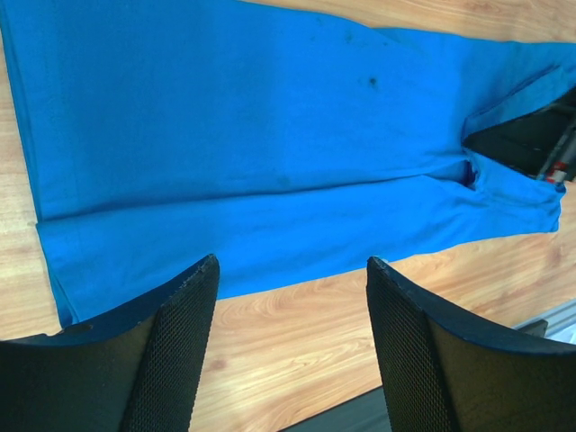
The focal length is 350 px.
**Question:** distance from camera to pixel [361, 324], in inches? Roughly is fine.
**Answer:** about 16 in

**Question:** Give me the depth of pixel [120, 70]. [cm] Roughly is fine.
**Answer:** about 21 cm

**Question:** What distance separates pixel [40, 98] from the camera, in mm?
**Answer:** about 195 mm

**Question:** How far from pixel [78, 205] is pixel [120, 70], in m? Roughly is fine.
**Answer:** about 0.09 m

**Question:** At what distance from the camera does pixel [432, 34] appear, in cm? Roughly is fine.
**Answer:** about 31 cm

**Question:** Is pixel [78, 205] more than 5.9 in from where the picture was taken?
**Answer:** yes

